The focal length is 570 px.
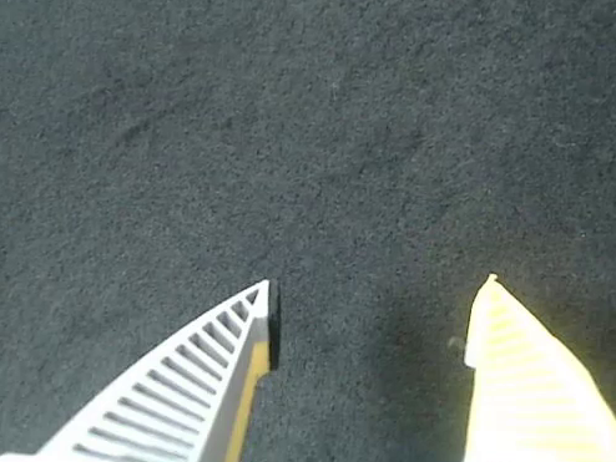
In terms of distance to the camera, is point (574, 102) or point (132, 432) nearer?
point (132, 432)

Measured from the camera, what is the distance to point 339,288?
0.160m

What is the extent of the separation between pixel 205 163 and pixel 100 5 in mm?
75

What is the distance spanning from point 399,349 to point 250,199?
6.1 cm

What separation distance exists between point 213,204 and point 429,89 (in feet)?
0.241

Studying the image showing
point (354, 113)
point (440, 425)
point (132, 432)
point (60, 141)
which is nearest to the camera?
point (132, 432)

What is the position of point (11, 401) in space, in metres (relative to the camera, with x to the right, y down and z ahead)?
(-0.090, 0.052, 0.175)

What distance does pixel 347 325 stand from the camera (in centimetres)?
15.7

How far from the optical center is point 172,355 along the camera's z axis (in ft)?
0.340

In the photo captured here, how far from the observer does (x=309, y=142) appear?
170 millimetres

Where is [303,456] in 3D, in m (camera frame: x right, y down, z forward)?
(-0.001, 0.060, 0.153)

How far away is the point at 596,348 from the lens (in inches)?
5.63

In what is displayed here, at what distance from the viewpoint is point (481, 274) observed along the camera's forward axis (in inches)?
5.99

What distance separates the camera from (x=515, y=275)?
150mm

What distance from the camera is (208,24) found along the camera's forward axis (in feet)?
0.613

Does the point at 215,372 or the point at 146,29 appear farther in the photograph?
the point at 146,29

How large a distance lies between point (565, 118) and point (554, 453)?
0.102 meters

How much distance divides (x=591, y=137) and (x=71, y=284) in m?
0.158

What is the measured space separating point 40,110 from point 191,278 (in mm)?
84

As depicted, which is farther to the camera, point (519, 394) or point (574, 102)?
point (574, 102)

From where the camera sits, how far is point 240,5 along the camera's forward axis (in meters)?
0.186

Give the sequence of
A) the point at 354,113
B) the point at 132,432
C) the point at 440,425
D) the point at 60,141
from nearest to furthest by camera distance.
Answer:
the point at 132,432 → the point at 440,425 → the point at 354,113 → the point at 60,141

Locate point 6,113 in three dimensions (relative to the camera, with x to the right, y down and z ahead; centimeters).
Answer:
(-10.6, -4.1, 19.8)
